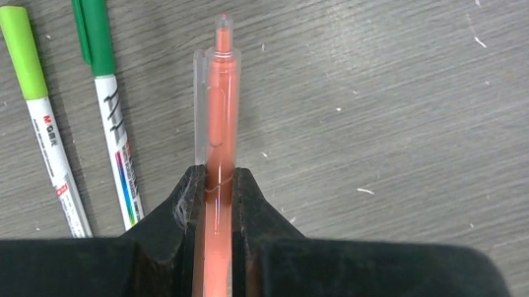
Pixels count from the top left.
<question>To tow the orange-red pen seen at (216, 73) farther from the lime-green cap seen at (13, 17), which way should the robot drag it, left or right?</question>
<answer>right</answer>
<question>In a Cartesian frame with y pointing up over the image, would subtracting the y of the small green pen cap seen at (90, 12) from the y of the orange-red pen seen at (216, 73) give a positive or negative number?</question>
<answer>negative</answer>
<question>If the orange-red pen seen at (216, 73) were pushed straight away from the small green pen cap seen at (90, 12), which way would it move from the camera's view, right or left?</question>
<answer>right</answer>
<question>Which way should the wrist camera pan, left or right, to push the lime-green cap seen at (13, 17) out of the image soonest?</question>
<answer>right</answer>
